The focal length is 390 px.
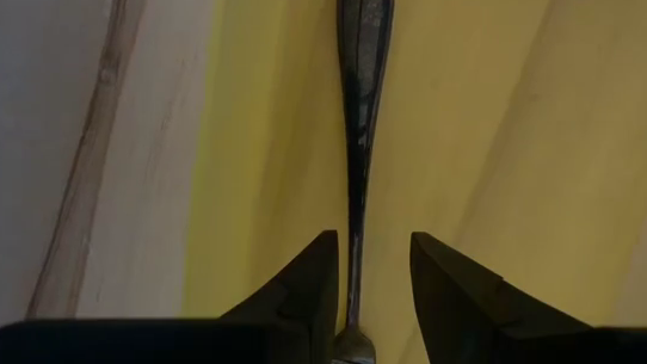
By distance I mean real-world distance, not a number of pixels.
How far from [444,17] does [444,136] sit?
4.4 centimetres

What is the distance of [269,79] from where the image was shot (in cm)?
14.3

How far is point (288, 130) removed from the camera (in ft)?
0.482

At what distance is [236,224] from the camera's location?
0.154 meters

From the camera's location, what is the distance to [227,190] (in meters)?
0.151

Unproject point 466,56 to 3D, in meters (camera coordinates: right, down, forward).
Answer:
(0.054, -0.047, 0.143)

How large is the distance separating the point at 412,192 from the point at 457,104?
3.9cm

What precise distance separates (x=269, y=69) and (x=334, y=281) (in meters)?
0.088

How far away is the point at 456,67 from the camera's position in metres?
0.144

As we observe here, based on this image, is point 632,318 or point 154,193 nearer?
point 154,193

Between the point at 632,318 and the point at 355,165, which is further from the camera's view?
the point at 632,318

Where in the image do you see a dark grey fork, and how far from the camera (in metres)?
(358, 111), 0.140 metres

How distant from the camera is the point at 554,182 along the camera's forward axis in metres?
0.156

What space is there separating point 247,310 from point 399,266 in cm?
10.8

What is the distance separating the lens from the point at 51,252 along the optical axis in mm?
154

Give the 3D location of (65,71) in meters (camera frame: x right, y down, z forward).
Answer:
(-0.090, -0.039, 0.140)

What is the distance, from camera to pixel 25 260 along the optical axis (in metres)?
0.154
